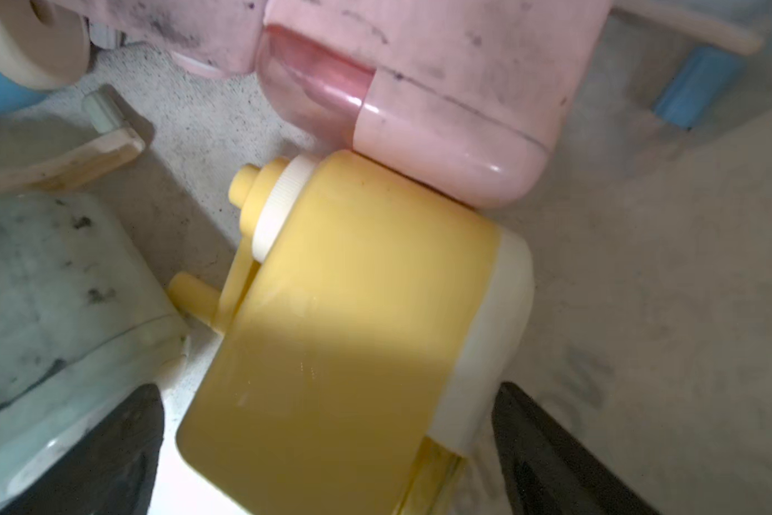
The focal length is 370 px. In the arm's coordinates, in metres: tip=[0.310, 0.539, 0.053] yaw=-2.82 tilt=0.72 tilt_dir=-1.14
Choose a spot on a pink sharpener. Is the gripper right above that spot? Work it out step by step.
Pink sharpener: pixel (440, 51)
Going straight down, the gripper lands at: (341, 391)
Gap right in the image ≈ 0.025 m
Gap up in the image ≈ 0.076 m
Image right, in the arm's axes = (cos(yaw), sin(yaw)) = (cos(-2.82), sin(-2.82)) = (-0.949, -0.316)
Image up, in the arm's axes = (-sin(yaw), cos(yaw)) = (0.316, -0.949)
Move = gap right · image right + gap up · image up = 0.025 · (-0.949, -0.316) + 0.076 · (0.316, -0.949) = (0.000, -0.080) m
Target = tip + move = (0.310, 0.539) + (0.000, -0.080) = (0.310, 0.459) m
Distance to move = √(0.000² + (-0.080)²) = 0.080 m
Lined up (within 0.02 m)? 0.080 ≥ 0.02, so no
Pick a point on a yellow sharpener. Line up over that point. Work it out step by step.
Yellow sharpener: pixel (343, 318)
Going straight down, the gripper lands at: (341, 391)
Gap right in the image ≈ 0.003 m
Gap up in the image ≈ 0.023 m
Image right, in the arm's axes = (cos(yaw), sin(yaw)) = (cos(-2.82), sin(-2.82)) = (-0.949, -0.316)
Image up, in the arm's axes = (-sin(yaw), cos(yaw)) = (0.316, -0.949)
Move = gap right · image right + gap up · image up = 0.003 · (-0.949, -0.316) + 0.023 · (0.316, -0.949) = (0.004, -0.023) m
Target = tip + move = (0.310, 0.539) + (0.004, -0.023) = (0.314, 0.516) m
Distance to move = √(0.004² + (-0.023)²) = 0.023 m
Lined up before the move (within 0.02 m)? 0.023 ≥ 0.02, so no
